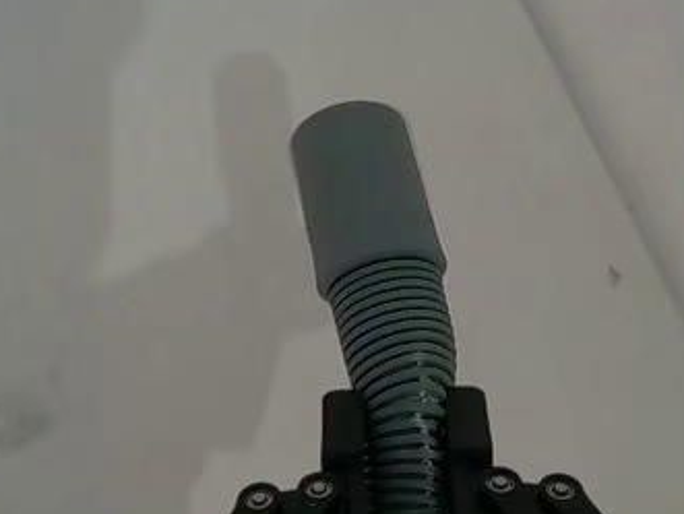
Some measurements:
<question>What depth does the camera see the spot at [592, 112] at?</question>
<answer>~14.3 in</answer>
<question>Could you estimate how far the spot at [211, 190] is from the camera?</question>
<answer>~10.6 in</answer>
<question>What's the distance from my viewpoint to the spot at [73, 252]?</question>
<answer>~9.7 in</answer>
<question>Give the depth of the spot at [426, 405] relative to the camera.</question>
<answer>~6.7 in</answer>
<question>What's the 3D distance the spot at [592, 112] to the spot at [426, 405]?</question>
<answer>~9.3 in</answer>
